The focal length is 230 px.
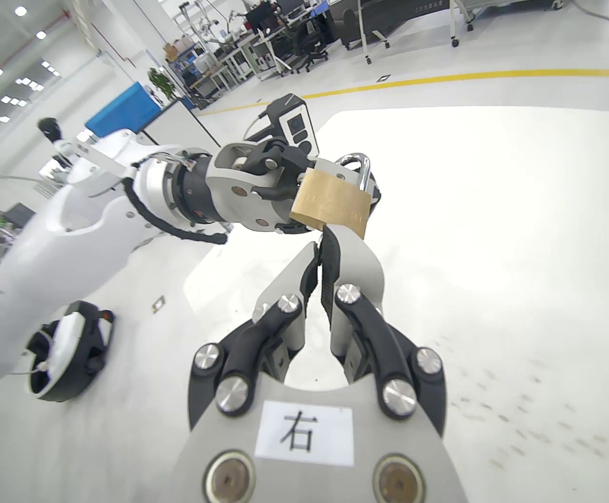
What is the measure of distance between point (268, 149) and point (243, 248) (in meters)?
0.322

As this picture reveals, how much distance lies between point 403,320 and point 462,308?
0.194 ft

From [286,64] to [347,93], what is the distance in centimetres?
231.1

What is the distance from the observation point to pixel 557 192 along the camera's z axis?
9.46 inches

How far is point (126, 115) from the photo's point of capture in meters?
1.704

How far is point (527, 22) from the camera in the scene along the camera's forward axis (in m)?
1.727

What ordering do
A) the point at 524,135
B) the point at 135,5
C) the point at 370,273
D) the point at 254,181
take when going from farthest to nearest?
the point at 135,5 → the point at 524,135 → the point at 254,181 → the point at 370,273

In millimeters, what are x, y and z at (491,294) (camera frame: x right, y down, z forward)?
(182, 56, 220)

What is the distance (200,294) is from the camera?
1.527ft

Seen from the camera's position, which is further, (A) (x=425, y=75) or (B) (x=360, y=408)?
(A) (x=425, y=75)

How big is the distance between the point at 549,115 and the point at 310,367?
475 mm

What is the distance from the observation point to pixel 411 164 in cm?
37.4

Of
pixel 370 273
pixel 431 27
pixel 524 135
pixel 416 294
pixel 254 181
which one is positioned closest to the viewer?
pixel 370 273

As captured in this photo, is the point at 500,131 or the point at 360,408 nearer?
the point at 360,408

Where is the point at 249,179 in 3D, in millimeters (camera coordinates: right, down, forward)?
(-48, -47, 182)

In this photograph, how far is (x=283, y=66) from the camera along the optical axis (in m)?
4.392

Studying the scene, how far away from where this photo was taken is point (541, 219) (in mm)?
234

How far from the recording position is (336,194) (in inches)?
6.17

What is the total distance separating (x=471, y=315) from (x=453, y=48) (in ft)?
9.313

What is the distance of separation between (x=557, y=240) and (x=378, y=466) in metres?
0.291

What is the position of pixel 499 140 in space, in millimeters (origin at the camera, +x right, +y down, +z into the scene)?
(276, -142, 318)

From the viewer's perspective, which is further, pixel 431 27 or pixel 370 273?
pixel 431 27

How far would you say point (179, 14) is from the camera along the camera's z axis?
4.437 m
